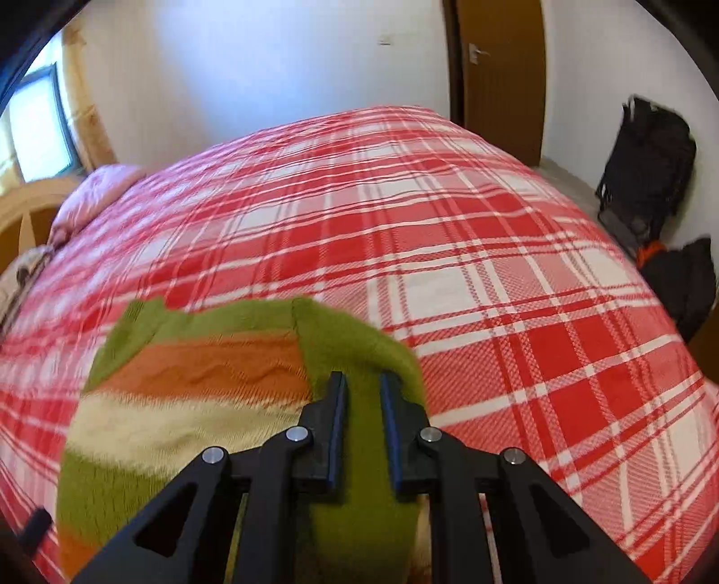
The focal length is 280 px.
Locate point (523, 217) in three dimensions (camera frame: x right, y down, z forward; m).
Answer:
(0.153, -0.088, 0.221)

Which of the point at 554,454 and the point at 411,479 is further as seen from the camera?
the point at 554,454

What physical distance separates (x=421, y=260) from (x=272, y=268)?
0.120m

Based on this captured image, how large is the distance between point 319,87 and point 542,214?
72.95 inches

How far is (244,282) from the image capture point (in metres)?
0.212

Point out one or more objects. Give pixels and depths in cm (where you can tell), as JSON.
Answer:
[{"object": "black backpack", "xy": [647, 166]}, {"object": "folded green sleeve", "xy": [360, 355], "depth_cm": 12.3}]

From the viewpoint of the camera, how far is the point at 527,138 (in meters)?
1.617

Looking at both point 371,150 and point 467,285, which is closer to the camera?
point 467,285

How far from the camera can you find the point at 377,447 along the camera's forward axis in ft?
0.327

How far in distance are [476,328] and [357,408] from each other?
85 millimetres

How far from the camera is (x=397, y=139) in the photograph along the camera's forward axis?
0.433m

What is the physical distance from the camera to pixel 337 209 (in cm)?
27.1

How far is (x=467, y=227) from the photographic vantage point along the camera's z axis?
219 mm

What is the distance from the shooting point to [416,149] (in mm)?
381

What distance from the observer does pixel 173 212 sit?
37.5cm

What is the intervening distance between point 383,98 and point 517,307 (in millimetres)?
1952

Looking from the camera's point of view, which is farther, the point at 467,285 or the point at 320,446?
the point at 467,285

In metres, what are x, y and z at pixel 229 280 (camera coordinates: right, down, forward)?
(-0.113, -0.025, 0.218)
